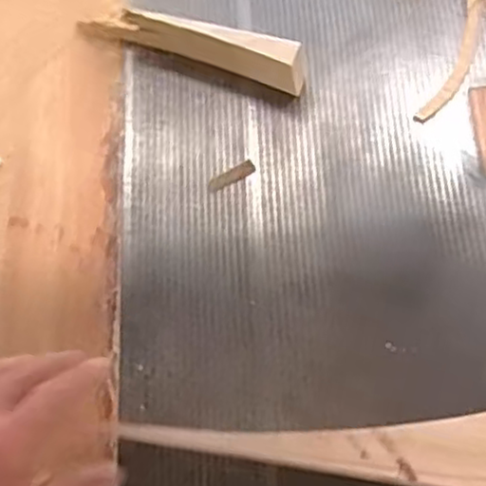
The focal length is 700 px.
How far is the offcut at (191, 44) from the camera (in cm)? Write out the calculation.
Edge pixels: (79, 20), (303, 91)
True span ≈ 19.3 cm
Span in the image = √((303 - 79)² + (91 - 20)²) = 235 px
Depth = focal length × true span / span in the image = 700 × 19.3 / 235 = 57.5 cm
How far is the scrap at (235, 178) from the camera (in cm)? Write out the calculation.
Edge pixels: (208, 189), (254, 164)
True span ≈ 4.1 cm
Span in the image = √((254 - 208)² + (189 - 164)²) = 52 px
Depth = focal length × true span / span in the image = 700 × 4.1 / 52 = 55.2 cm
